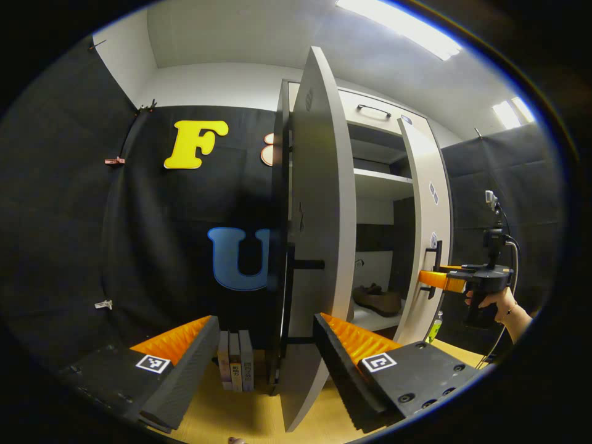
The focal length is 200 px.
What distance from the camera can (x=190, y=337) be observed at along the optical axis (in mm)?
94

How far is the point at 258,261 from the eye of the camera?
2.776ft

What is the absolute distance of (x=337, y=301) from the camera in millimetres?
152

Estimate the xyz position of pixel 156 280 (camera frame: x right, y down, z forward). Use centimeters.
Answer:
(-57.7, 28.8, 64.5)

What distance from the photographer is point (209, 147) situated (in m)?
0.782

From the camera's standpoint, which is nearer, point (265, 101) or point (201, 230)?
point (201, 230)

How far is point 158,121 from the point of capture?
682mm

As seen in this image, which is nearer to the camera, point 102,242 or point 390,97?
point 102,242

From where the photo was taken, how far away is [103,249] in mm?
516

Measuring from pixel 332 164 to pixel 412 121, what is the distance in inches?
23.60

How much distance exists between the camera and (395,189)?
1.903ft

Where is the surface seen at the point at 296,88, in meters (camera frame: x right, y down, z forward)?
(0.021, -0.430, 0.442)

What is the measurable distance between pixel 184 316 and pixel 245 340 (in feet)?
1.354

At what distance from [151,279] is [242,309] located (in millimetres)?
442

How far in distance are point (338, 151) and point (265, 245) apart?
0.745 m

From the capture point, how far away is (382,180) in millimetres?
502

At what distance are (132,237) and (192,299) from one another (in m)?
0.406

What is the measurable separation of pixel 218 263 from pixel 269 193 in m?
0.426

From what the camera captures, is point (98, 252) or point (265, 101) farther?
point (265, 101)

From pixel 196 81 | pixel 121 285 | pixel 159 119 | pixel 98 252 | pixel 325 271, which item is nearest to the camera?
pixel 325 271

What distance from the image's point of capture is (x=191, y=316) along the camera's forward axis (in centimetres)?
69.8

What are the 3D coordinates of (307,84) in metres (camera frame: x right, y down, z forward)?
(0.031, -0.255, 0.249)

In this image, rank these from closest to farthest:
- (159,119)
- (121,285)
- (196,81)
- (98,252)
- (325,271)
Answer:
(325,271) → (98,252) → (121,285) → (159,119) → (196,81)
